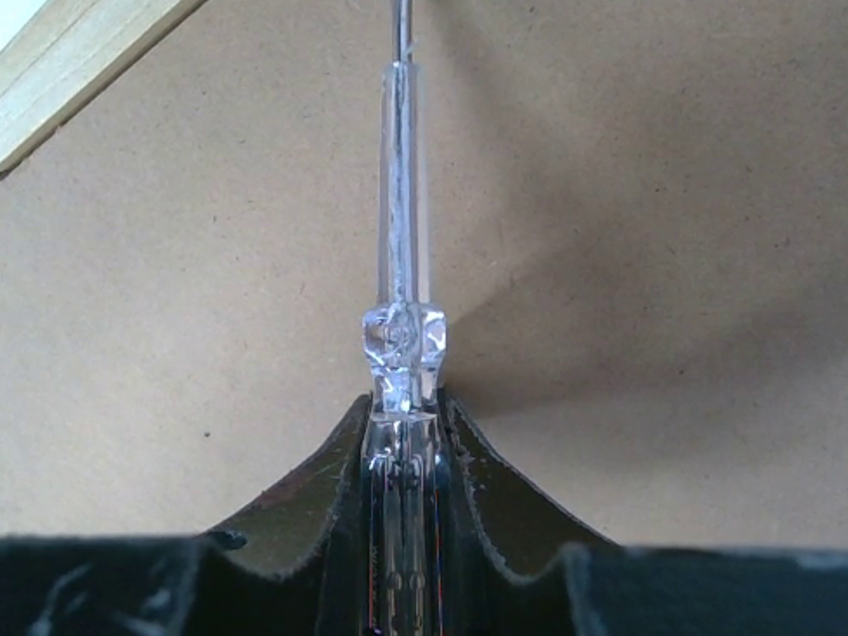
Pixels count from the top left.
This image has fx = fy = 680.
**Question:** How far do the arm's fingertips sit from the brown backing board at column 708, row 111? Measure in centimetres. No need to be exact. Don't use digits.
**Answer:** eight centimetres

